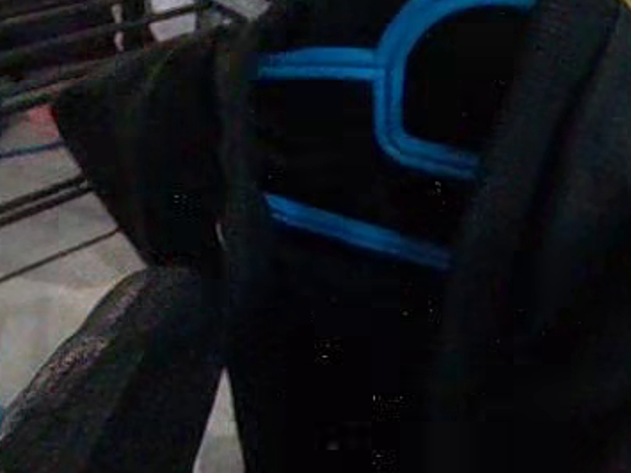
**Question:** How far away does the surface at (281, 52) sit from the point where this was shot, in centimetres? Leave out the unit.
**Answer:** 22.4

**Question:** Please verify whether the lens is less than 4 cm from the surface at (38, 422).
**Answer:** No

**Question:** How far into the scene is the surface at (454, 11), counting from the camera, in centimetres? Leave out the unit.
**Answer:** 18.9

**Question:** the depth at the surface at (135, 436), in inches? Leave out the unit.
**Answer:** 2.9

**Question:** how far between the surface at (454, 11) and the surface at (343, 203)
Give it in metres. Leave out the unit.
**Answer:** 0.068

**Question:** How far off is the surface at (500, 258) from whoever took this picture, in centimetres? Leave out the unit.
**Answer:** 18.4

